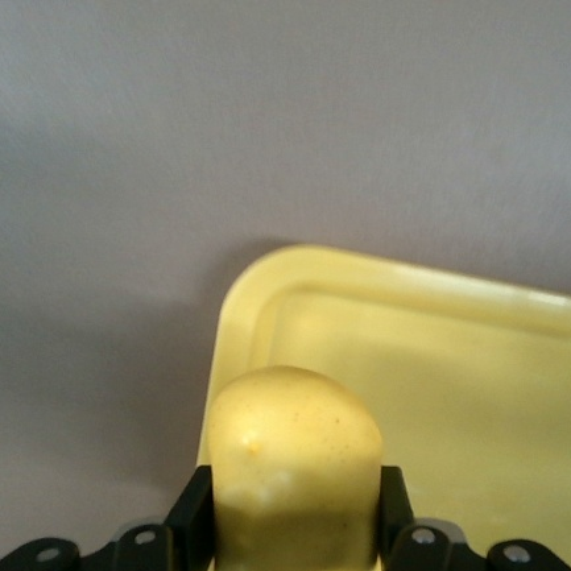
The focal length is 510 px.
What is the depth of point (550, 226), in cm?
23.7
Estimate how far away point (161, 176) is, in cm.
21.8
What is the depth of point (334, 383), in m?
0.160
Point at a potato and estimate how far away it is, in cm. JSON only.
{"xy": [293, 441], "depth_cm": 14.0}
